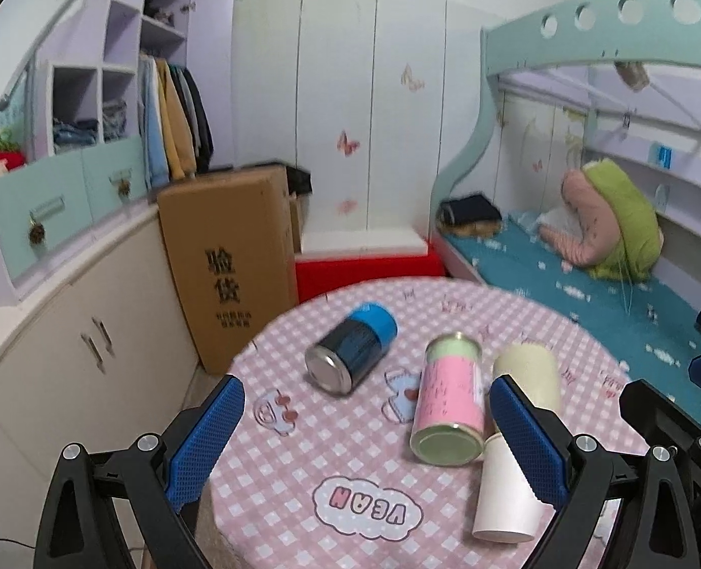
The camera sees the surface at <331, 259> at a depth of 1.43 metres.
Comparing the surface at <491, 134> and the surface at <168, 163>, the more distant object is the surface at <491, 134>.
From the viewpoint of this photo, the surface at <298, 298> is 1.45 metres away.
The distance from the camera to the surface at <380, 77> is 1.35 metres.
The real-world distance between the surface at <366, 155> and the surface at <491, 134> is approximately 0.73 metres.
